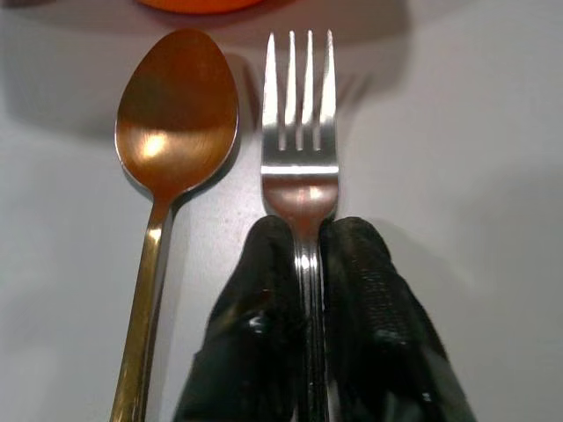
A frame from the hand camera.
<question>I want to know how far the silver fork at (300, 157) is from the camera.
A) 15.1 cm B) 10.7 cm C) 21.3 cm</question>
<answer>B)</answer>
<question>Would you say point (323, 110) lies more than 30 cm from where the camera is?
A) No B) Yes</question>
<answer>A)</answer>
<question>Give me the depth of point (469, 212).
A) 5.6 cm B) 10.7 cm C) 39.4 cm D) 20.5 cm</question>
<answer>B)</answer>
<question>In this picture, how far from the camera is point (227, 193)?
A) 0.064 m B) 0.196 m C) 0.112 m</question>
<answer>C)</answer>
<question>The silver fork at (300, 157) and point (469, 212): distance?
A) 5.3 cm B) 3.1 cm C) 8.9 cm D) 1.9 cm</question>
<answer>A)</answer>
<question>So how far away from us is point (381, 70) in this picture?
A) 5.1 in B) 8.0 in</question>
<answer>A)</answer>
